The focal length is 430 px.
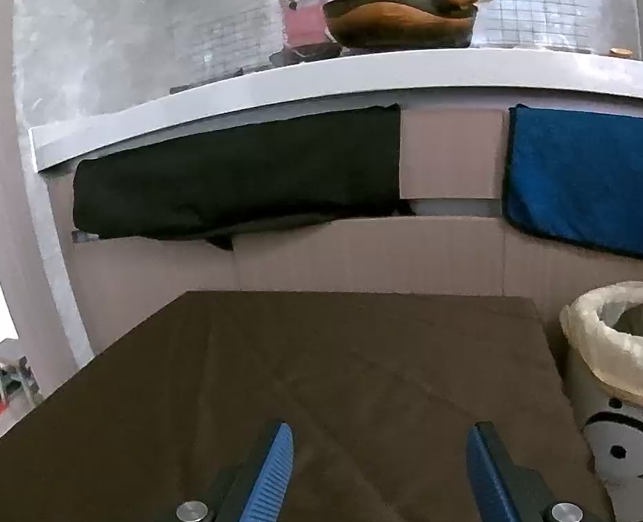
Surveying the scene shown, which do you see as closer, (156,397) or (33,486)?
(33,486)

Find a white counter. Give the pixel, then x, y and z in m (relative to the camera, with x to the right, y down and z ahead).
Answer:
[378, 70], at (0.070, -0.259, 0.532)

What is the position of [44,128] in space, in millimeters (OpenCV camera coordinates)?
(-649, -326, 809)

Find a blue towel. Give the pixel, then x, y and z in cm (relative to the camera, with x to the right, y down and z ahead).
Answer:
(619, 194), at (40.7, -10.6, 48.3)

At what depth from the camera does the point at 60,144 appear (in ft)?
2.489

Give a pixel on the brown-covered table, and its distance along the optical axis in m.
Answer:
(306, 403), 0.395 m

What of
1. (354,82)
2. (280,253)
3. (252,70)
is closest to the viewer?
(354,82)

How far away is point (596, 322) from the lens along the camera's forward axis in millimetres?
412

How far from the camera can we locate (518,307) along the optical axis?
54.3 centimetres

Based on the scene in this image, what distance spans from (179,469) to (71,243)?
74.9 centimetres

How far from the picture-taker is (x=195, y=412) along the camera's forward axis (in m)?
0.395

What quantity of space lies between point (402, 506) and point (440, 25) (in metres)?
0.758

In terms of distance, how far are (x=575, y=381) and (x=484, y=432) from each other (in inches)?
17.43

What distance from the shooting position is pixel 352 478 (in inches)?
11.49

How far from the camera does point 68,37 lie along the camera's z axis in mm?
836

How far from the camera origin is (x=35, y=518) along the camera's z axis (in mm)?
255

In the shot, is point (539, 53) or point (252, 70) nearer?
point (539, 53)

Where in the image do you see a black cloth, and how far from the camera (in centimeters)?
(237,181), 65.2 centimeters

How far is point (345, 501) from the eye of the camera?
10.64 inches

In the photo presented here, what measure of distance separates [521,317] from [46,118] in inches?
41.60

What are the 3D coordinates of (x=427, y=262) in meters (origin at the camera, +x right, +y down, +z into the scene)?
(0.157, 0.001, 0.621)
